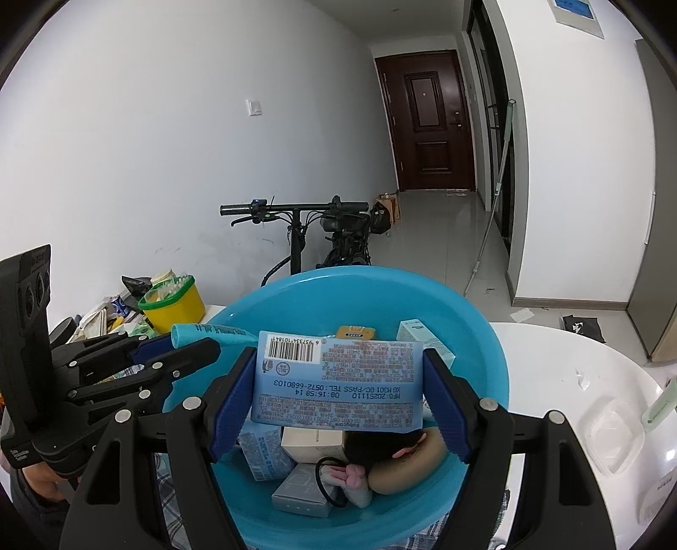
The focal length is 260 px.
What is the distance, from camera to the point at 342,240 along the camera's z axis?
1.320 metres

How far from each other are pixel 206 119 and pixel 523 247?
162.9 cm

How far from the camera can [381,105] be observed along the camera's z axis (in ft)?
9.758

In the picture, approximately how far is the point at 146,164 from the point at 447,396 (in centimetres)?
95.7

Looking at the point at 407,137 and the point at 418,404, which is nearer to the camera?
the point at 418,404

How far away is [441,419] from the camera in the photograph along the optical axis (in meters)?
0.081

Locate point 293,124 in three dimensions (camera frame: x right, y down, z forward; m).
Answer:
(-0.258, -0.951, 1.336)

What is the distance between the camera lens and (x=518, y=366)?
26.4cm

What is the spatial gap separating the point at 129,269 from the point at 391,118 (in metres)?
3.818

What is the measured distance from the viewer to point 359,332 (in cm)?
35.4

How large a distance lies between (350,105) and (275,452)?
103.19 inches

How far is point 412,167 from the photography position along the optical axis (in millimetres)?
3542

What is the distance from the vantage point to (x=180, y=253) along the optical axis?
807 mm

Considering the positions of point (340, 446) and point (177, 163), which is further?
point (177, 163)

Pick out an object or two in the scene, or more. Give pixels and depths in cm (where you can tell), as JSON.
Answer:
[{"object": "blue plastic basin", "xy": [478, 334], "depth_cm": 21.8}, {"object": "light blue wipes pack", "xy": [338, 381], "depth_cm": 10.2}, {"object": "white table", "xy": [549, 359], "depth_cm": 25.2}, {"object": "clear lidded container", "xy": [609, 436]}]

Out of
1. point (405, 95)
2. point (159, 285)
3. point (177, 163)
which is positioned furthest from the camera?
point (405, 95)

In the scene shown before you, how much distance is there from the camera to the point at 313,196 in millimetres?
1616

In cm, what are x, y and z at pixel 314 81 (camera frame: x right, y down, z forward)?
(-16.2, -146.2, 146.1)
